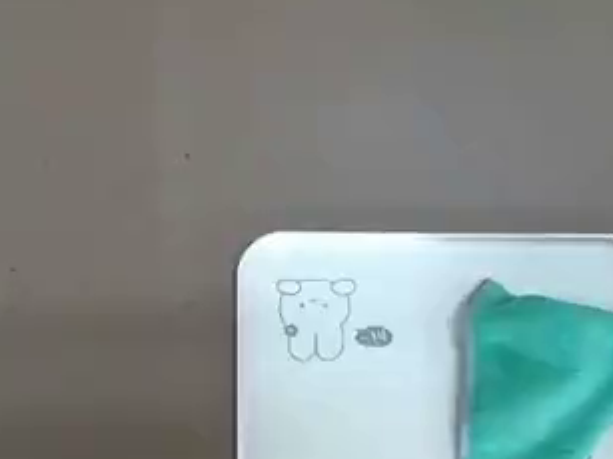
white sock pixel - No white sock visible
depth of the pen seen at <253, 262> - Not in frame
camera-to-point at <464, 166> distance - 23.1 inches
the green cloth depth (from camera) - 21.6 inches
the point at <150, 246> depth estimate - 22.8 inches
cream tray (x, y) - <340, 428>
